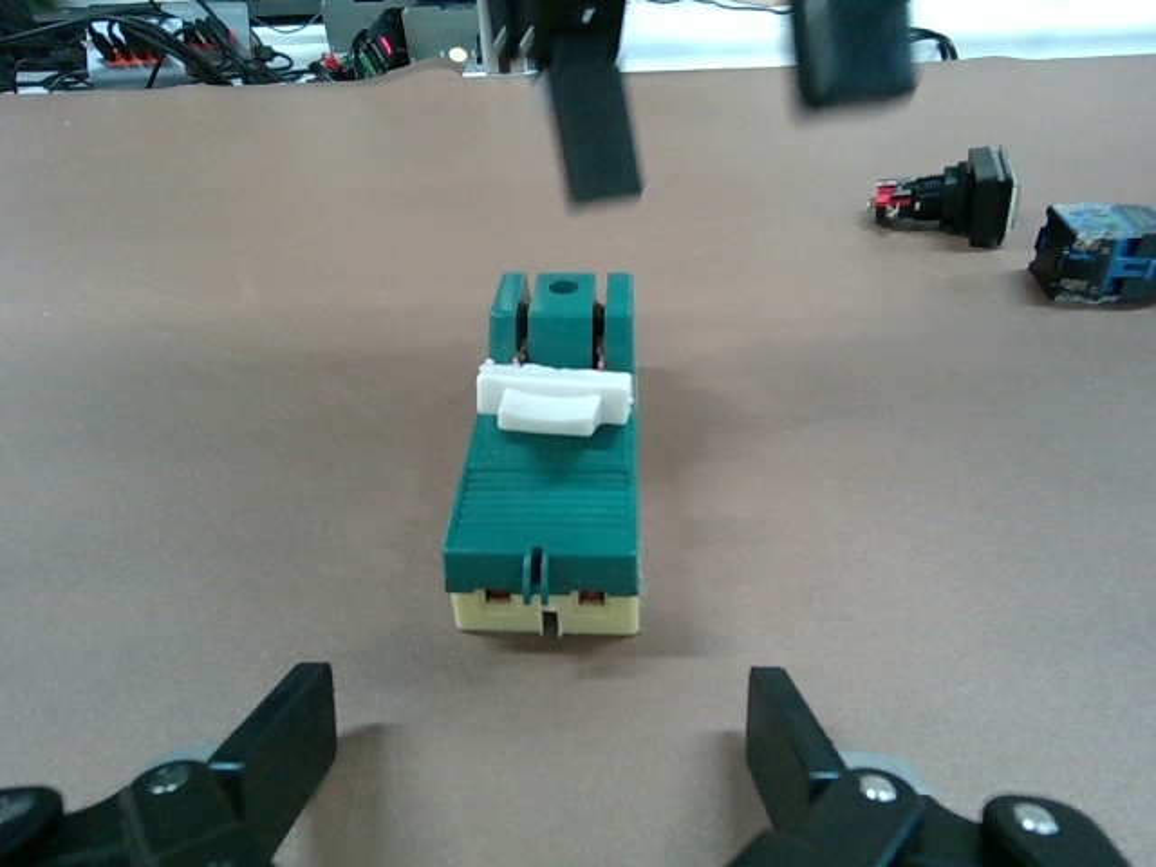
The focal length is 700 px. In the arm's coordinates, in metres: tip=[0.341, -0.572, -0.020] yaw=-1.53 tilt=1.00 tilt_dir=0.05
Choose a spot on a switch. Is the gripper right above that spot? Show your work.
Switch: at (546, 508)
Where the gripper would land: (539, 705)
Gap right in the picture ~ 0.003 m
Gap up in the picture ~ 0.028 m
Picture right, in the arm's axes = (cos(yaw), sin(yaw)) = (cos(-1.53), sin(-1.53)) = (0.041, -0.999)
Picture up, in the arm's axes = (-sin(yaw), cos(yaw)) = (0.999, 0.041)
Move = gap right * picture right + gap up * picture up = 0.003 * (0.041, -0.999) + 0.028 * (0.999, 0.041) = (0.028, -0.002) m
Goal = tip + move = (0.341, -0.572) + (0.028, -0.002) = (0.369, -0.574) m
Length of the move = sqrt(0.028**2 + (-0.002)**2) = 0.028 m
Lined up (within 0.02 m)? 0.028 >= 0.02, so no
